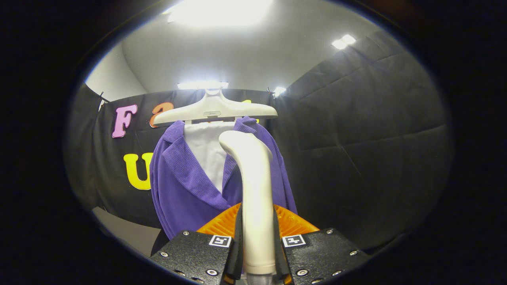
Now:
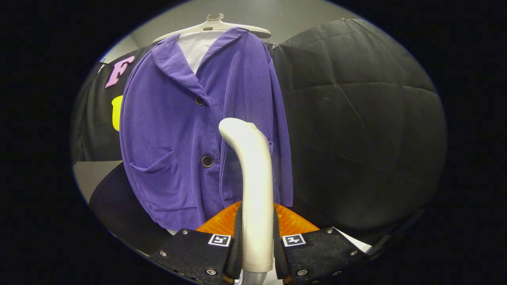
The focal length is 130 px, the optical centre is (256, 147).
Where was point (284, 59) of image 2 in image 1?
[286, 113]
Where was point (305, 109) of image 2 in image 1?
[312, 169]
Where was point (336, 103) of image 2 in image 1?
[339, 164]
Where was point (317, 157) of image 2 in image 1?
[325, 211]
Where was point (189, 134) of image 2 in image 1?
hidden
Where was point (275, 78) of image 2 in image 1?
[286, 179]
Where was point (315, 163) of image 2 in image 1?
[324, 216]
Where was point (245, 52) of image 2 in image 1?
hidden
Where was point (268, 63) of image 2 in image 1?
[280, 165]
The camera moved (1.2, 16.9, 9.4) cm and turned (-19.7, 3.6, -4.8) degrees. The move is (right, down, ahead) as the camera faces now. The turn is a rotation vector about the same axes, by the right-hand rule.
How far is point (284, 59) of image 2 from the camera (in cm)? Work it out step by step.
Same point in image 1: (286, 113)
Lens distortion: too large to triangulate
Estimated depth ≈ 73.0 cm
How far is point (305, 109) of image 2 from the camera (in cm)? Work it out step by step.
Same point in image 1: (312, 169)
Lens distortion: too large to triangulate
Estimated depth ≈ 67.3 cm
